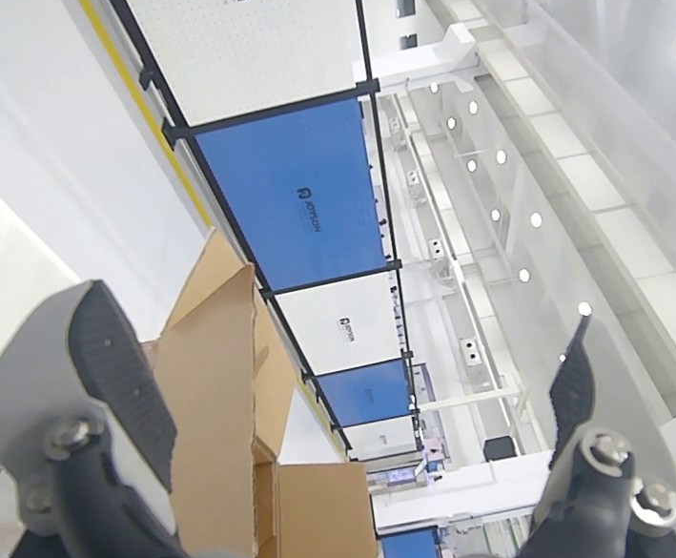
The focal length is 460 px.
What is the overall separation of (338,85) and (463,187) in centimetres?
581.6

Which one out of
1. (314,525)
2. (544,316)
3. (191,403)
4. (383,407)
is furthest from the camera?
(544,316)

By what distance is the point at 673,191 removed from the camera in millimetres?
4878

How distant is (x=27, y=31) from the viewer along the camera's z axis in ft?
4.759

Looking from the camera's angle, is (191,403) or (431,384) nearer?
(191,403)

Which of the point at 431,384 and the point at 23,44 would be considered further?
the point at 431,384

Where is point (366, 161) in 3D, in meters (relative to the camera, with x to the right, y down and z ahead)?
(0.168, -0.678, 2.654)

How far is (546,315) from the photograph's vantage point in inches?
271.58

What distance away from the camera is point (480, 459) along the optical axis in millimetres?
6303

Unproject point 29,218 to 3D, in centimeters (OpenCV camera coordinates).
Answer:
(-90.3, -17.6, 132.3)

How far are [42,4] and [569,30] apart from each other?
6.364m

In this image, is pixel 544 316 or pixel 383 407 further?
pixel 544 316

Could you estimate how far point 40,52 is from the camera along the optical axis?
1507mm

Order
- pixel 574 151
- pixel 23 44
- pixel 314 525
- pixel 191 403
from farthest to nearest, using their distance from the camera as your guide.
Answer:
pixel 574 151, pixel 23 44, pixel 314 525, pixel 191 403

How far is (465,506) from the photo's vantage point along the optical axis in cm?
584.5

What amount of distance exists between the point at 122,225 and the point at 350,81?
1302 millimetres

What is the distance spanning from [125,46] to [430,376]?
18.283ft

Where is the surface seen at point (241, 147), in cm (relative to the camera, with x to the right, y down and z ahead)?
(-52.6, -72.2, 252.1)

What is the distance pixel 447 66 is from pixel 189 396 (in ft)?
25.000

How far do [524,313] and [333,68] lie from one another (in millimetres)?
5803

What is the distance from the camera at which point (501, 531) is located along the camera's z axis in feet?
22.010

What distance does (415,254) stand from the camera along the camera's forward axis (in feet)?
22.802

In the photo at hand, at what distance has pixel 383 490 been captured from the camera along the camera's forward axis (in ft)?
20.448
